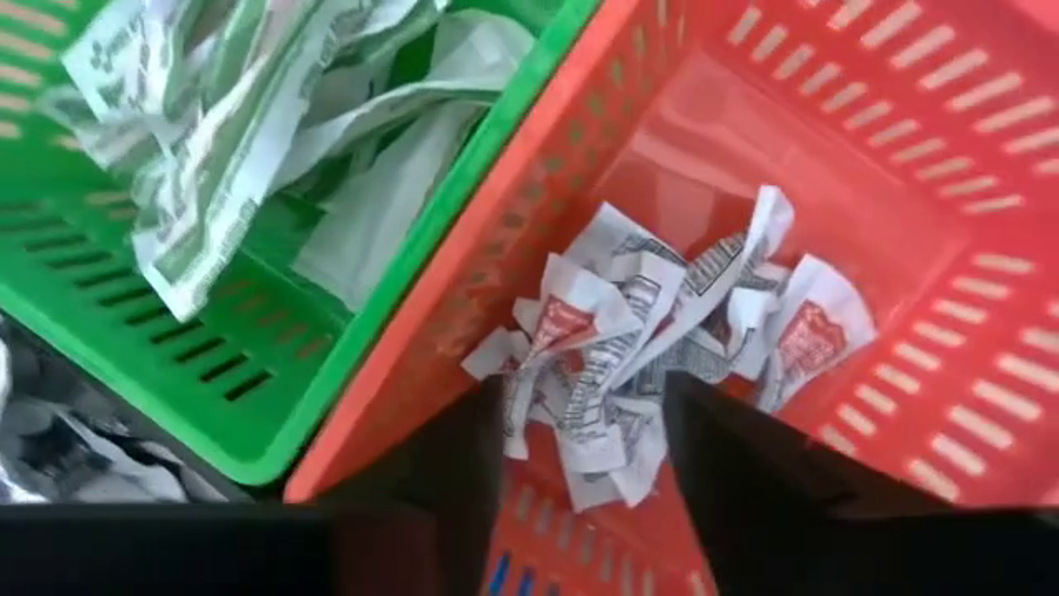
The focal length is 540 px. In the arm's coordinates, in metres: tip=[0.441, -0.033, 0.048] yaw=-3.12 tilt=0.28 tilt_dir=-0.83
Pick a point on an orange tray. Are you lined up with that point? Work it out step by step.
Orange tray: at (927, 197)
Spot straight below the gripper: (592, 364)
Error right in the image: about 0.081 m
Error up in the image: about 0.040 m
Image right, in the arm's axes = (cos(yaw), sin(yaw)) = (cos(-3.12), sin(-3.12)) = (-1.000, -0.022)
Image up, in the arm's axes = (-sin(yaw), cos(yaw)) = (0.022, -1.000)
Move = error right * image right + error up * image up = 0.081 * (-1.000, -0.022) + 0.040 * (0.022, -1.000) = (-0.080, -0.042) m
New position = tip + move = (0.441, -0.033) + (-0.080, -0.042) = (0.361, -0.075) m
Distance to move = sqrt((-0.080)^2 + (-0.042)^2) = 0.090 m
Lined up (within 0.02 m)? 0.090 >= 0.02, so no
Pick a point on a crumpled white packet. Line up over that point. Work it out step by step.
Crumpled white packet: at (578, 406)
Spot straight below the gripper: (592, 364)
Error right in the image: about -0.003 m
Error up in the image: about -0.011 m
Image right, in the arm's axes = (cos(yaw), sin(yaw)) = (cos(-3.12), sin(-3.12)) = (-1.000, -0.022)
Image up, in the arm's axes = (-sin(yaw), cos(yaw)) = (0.022, -1.000)
Move = error right * image right + error up * image up = -0.003 * (-1.000, -0.022) + (-0.011) * (0.022, -1.000) = (0.003, 0.011) m
New position = tip + move = (0.441, -0.033) + (0.003, 0.011) = (0.444, -0.022) m
Distance to move = sqrt(0.003^2 + 0.011^2) = 0.011 m
Lined up before the move (within 0.02 m)? 0.011 < 0.02, so yes
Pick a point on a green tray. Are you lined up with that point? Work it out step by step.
Green tray: at (201, 331)
Spot straight below the gripper: (592, 364)
Error right in the image: about -0.093 m
Error up in the image: about 0.008 m
Image right, in the arm's axes = (cos(yaw), sin(yaw)) = (cos(-3.12), sin(-3.12)) = (-1.000, -0.022)
Image up, in the arm's axes = (-sin(yaw), cos(yaw)) = (0.022, -1.000)
Move = error right * image right + error up * image up = -0.093 * (-1.000, -0.022) + 0.008 * (0.022, -1.000) = (0.093, -0.006) m
New position = tip + move = (0.441, -0.033) + (0.093, -0.006) = (0.534, -0.039) m
Distance to move = sqrt(0.093^2 + (-0.006)^2) = 0.093 m
Lined up (within 0.02 m)? 0.093 >= 0.02, so no
